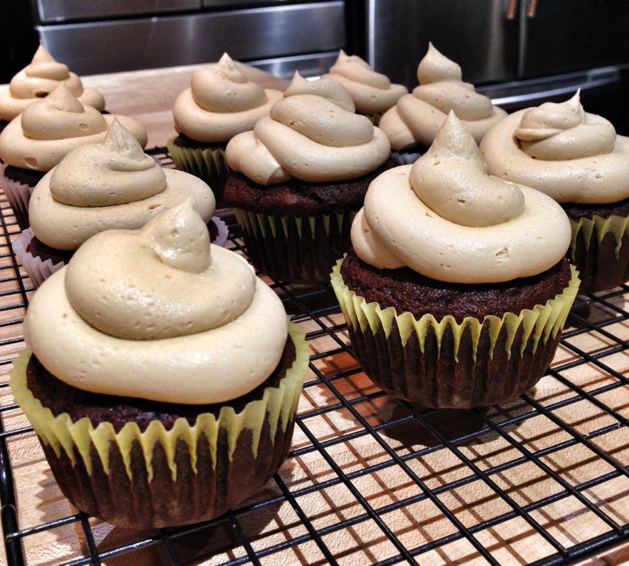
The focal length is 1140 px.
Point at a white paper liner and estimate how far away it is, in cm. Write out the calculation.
Location: (33, 261)
Edge pixels: (16, 237), (47, 278)
Span in the image = sqrt((47 - 16)**2 + (278 - 237)**2) = 51 px
Physical span ~ 1.7 cm
Distance from the camera = focal length * physical span / span in the image = 1140 * 1.7 / 51 = 38.0 cm
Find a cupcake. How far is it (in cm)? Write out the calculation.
Location: (160, 376)
Edge pixels: (147, 223), (173, 523)
Span in the image = sqrt((173 - 147)**2 + (523 - 223)**2) = 301 px
Physical span ~ 7.3 cm
Distance from the camera = focal length * physical span / span in the image = 1140 * 7.3 / 301 = 27.6 cm
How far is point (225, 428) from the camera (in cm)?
27.9
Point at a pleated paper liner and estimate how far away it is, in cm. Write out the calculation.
Location: (167, 455)
Edge pixels: (52, 468), (290, 439)
Span in the image = sqrt((290 - 52)**2 + (468 - 439)**2) = 240 px
Physical span ~ 6.0 cm
Distance from the camera = focal length * physical span / span in the image = 1140 * 6.0 / 240 = 28.5 cm
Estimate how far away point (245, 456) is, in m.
0.288
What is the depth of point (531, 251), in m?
0.321
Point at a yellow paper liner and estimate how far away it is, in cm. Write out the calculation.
Location: (156, 431)
Edge pixels: (38, 433), (295, 407)
Span in the image = sqrt((295 - 38)**2 + (433 - 407)**2) = 258 px
Physical span ~ 6.3 cm
Distance from the camera = focal length * physical span / span in the image = 1140 * 6.3 / 258 = 27.8 cm
